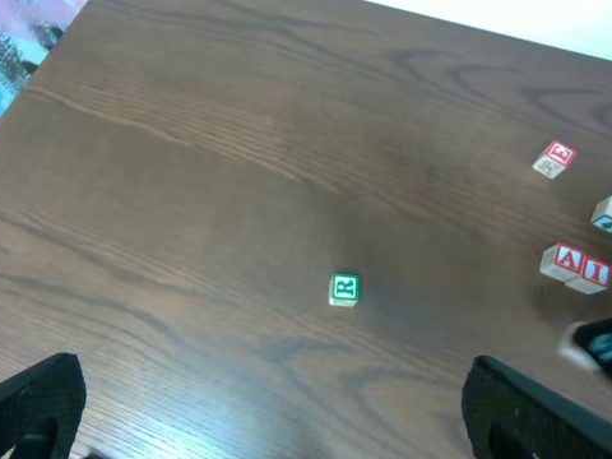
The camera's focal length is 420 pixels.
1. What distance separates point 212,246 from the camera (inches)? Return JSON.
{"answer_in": 20.2}
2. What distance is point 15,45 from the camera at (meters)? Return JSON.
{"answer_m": 0.818}
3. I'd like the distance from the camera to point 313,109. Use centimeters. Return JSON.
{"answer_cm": 59.5}
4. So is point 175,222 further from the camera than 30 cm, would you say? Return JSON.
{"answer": true}
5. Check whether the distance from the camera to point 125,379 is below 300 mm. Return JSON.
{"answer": false}
